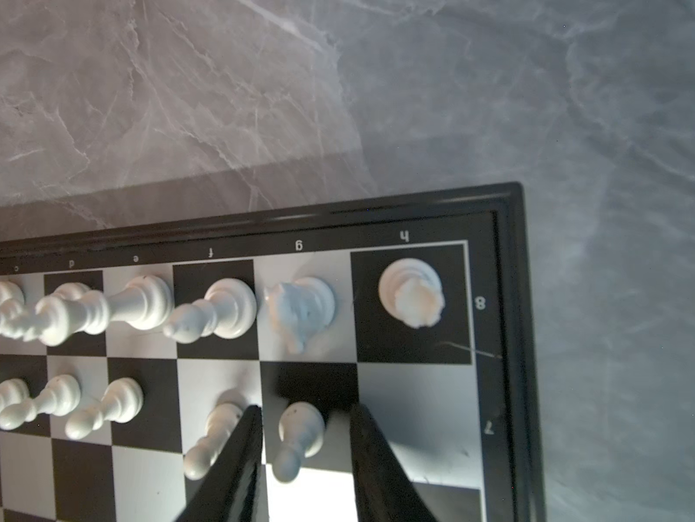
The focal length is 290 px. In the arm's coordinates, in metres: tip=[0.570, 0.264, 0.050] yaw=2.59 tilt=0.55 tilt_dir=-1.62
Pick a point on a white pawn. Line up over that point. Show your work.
White pawn: at (299, 429)
Where the gripper would land: (304, 416)
Offset right in the image ≈ -0.002 m
Offset up in the image ≈ -0.003 m
Image right, in the arm's axes = (cos(yaw), sin(yaw)) = (cos(2.59), sin(2.59)) = (-0.852, 0.524)
Image up, in the arm's axes = (-sin(yaw), cos(yaw)) = (-0.524, -0.852)
Move = offset right · image right + offset up · image up = -0.002 · (-0.852, 0.524) + (-0.003) · (-0.524, -0.852) = (0.003, 0.002) m
Goal = tip + move = (0.570, 0.264) + (0.003, 0.002) = (0.573, 0.266) m
Length of the move = √(0.003² + 0.002²) = 0.004 m
Lined up before moving (within 0.02 m)? 0.004 < 0.02, so yes
